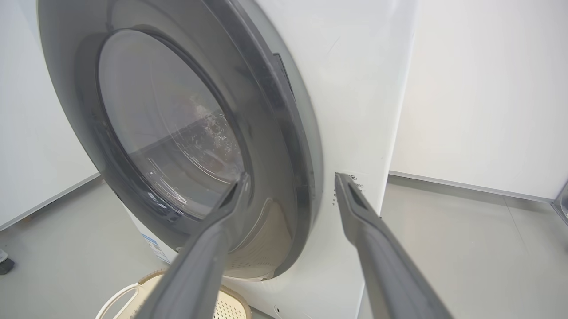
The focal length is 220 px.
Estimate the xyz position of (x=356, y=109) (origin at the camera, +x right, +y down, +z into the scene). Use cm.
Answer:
(5.8, -3.8, 16.9)

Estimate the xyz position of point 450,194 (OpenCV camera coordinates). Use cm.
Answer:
(61.2, 13.3, 78.1)

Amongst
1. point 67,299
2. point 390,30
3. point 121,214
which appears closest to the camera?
point 390,30

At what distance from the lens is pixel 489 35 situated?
1.669 feet

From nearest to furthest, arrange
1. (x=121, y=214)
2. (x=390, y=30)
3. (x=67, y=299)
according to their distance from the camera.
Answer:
(x=390, y=30) < (x=67, y=299) < (x=121, y=214)

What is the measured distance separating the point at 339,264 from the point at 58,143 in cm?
101.1

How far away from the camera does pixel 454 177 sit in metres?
0.71

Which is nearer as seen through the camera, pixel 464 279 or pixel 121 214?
pixel 464 279

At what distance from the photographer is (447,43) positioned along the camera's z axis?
550 mm

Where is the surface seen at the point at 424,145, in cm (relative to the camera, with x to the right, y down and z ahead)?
(45.5, -4.1, 69.7)

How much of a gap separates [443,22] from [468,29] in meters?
0.06

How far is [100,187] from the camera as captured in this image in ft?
3.15

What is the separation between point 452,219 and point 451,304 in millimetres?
293

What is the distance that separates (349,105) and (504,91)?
2.193 ft

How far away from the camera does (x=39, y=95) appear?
0.68m

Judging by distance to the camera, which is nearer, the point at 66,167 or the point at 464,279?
the point at 464,279

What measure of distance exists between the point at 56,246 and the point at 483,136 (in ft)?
4.53

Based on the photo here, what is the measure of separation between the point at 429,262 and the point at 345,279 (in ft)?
1.47

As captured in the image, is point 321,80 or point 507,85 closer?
point 321,80

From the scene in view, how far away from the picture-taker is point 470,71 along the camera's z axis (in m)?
0.56

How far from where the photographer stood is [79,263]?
2.031 ft

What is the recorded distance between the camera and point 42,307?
20.09 inches

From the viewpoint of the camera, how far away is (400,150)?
2.404 feet
